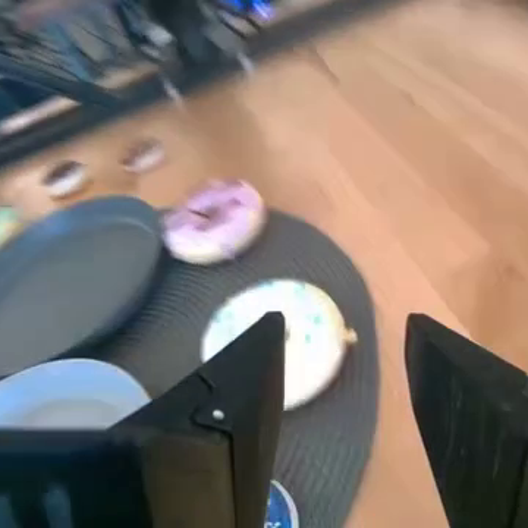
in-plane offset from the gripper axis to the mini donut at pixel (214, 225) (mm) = left: 78; down: 41
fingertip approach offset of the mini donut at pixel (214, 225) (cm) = 24.5
